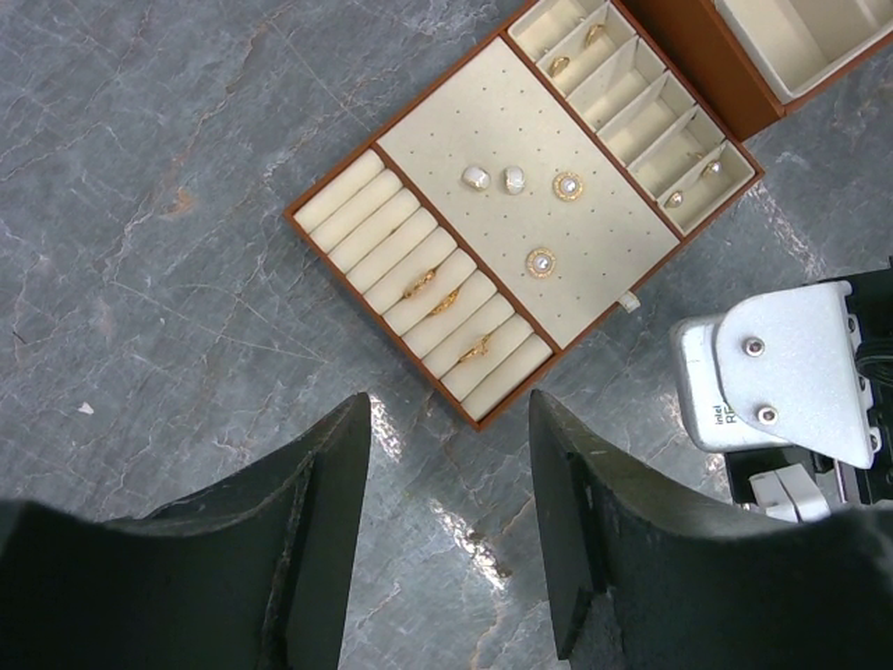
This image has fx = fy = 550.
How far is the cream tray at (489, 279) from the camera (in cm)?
29.8
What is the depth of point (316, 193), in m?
0.29
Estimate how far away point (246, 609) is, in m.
0.06
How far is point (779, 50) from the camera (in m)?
0.32
